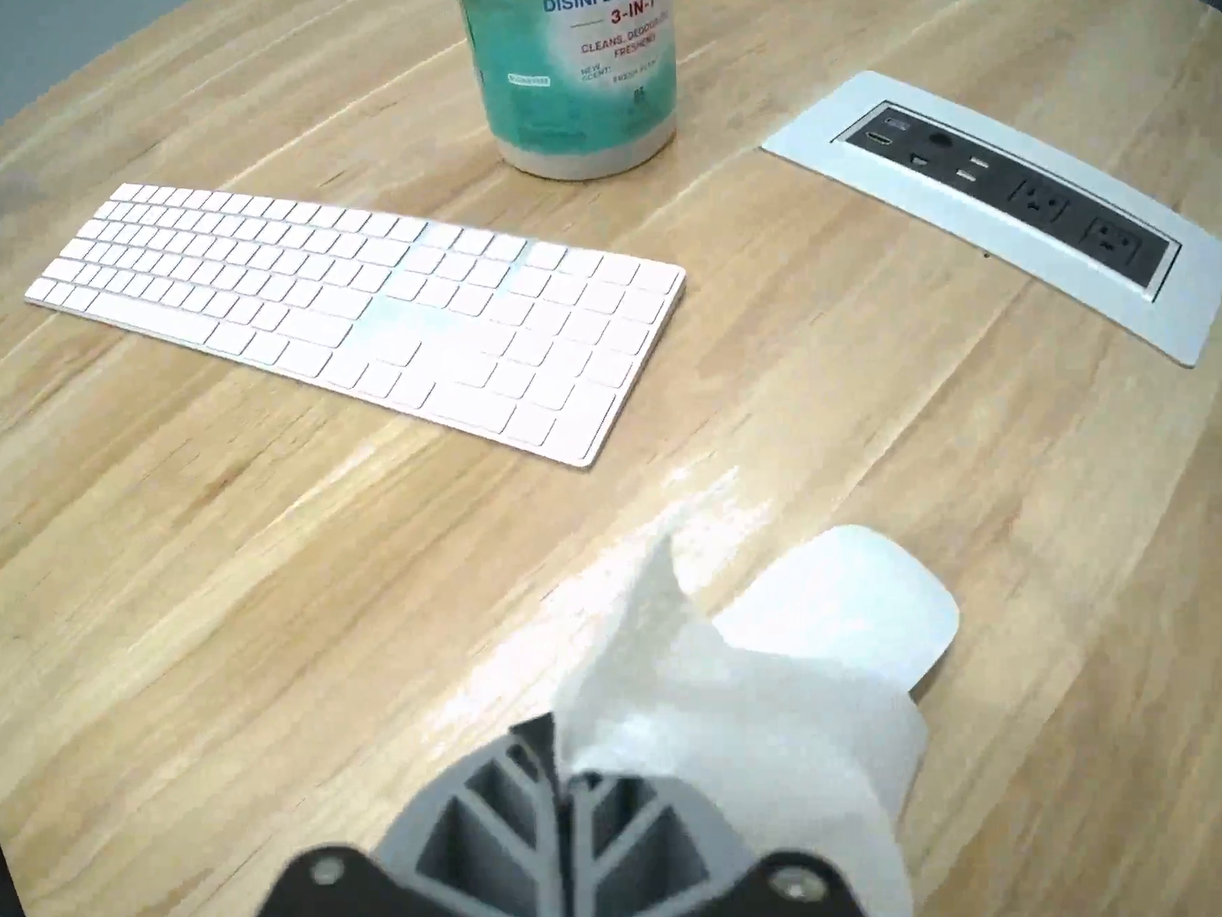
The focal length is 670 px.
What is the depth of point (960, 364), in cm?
26.9
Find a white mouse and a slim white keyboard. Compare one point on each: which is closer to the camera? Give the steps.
White mouse: at (847, 599), depth ≈ 21.2 cm
Slim white keyboard: at (515, 341), depth ≈ 29.8 cm
Depths: 21.2 < 29.8
Closer: white mouse
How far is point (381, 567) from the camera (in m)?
0.26
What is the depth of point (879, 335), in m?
0.28
